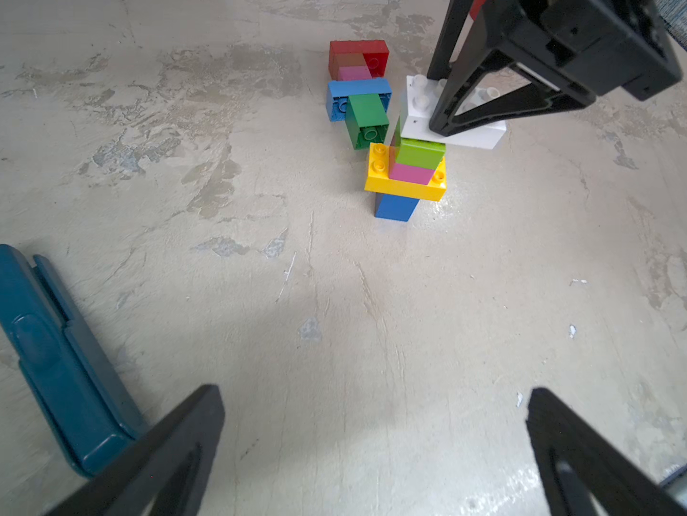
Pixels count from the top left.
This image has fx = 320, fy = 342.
- Image vertical correction to aim the fingers at the pink brick located at 350,73: up
- fingertip-to-blue brick located at 394,207 distance: 0.191 meters
- sideways alignment to the pink brick located at 350,73: 0.029 meters left
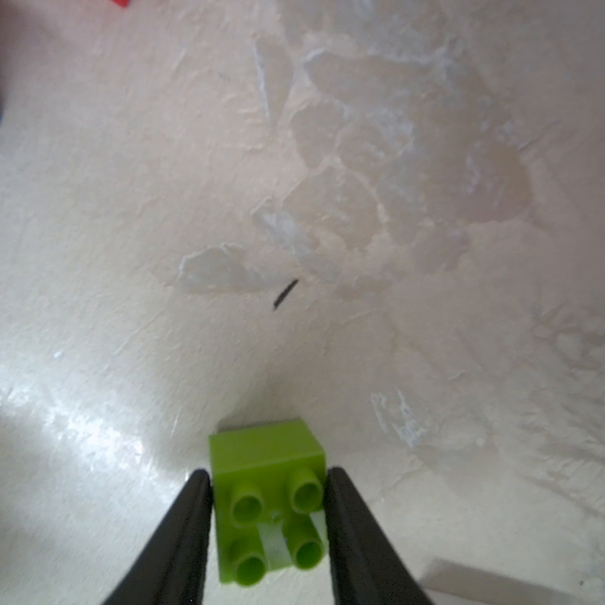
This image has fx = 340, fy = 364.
- Image vertical correction to aim the fingers at the green brick located at 265,461: up
